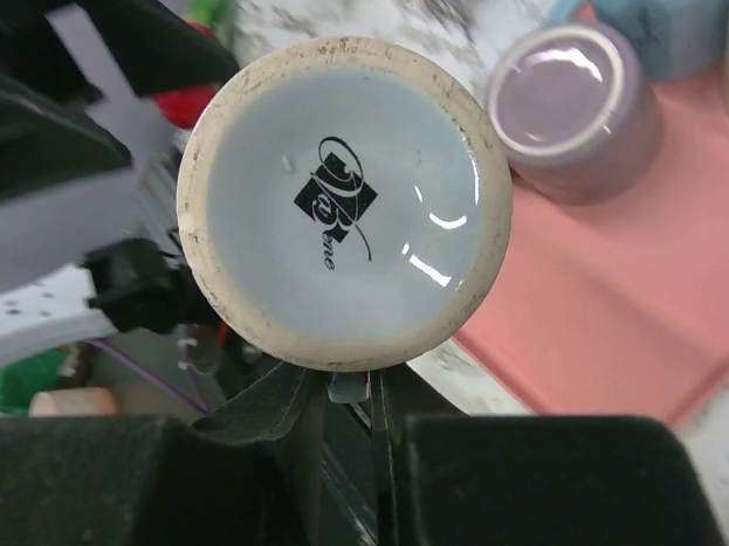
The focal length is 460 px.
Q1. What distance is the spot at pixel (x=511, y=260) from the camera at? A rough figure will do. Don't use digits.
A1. thirty-four centimetres

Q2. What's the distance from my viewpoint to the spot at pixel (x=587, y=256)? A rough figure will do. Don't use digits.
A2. thirty-one centimetres

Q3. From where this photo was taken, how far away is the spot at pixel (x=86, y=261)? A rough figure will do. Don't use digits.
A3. forty-five centimetres

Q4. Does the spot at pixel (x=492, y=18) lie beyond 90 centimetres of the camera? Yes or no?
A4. no

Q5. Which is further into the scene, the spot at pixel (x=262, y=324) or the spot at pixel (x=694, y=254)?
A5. the spot at pixel (x=694, y=254)

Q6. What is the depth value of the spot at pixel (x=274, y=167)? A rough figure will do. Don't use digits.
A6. nine centimetres

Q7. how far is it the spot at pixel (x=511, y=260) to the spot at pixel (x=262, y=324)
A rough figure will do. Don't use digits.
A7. twenty-eight centimetres

